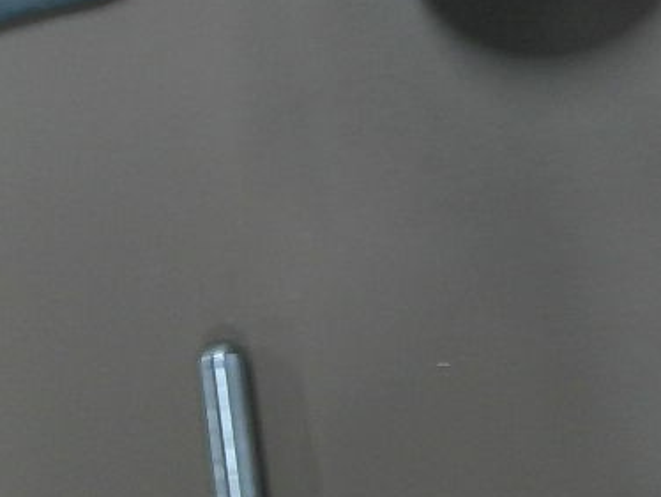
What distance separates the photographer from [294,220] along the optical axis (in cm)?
41.4

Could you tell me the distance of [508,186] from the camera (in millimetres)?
384

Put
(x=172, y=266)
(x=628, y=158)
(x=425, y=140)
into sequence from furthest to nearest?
(x=172, y=266) → (x=425, y=140) → (x=628, y=158)

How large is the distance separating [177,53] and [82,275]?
0.418ft

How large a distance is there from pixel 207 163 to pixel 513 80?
16.2 centimetres

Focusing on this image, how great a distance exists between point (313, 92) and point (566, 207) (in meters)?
0.14

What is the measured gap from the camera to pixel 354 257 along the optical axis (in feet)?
1.32

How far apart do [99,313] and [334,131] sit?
157 millimetres

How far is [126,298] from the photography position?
0.44m

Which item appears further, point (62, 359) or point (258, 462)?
point (62, 359)

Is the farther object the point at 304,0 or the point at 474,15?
the point at 304,0

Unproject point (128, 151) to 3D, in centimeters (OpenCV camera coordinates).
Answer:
(-10.7, -5.2, 44.2)

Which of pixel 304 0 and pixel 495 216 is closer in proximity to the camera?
pixel 495 216

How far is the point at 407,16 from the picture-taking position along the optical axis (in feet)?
1.32

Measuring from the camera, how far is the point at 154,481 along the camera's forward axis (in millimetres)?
428

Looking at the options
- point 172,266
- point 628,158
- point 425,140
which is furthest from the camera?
point 172,266

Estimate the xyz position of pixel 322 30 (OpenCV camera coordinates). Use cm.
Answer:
(-0.4, -11.1, 41.4)

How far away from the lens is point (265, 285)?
1.366ft

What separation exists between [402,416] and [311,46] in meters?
0.19

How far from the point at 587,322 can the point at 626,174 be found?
0.07 m

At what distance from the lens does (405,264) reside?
0.40 metres

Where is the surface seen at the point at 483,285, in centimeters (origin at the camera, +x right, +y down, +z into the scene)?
(7.3, 1.8, 38.5)

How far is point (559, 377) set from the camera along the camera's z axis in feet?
1.23
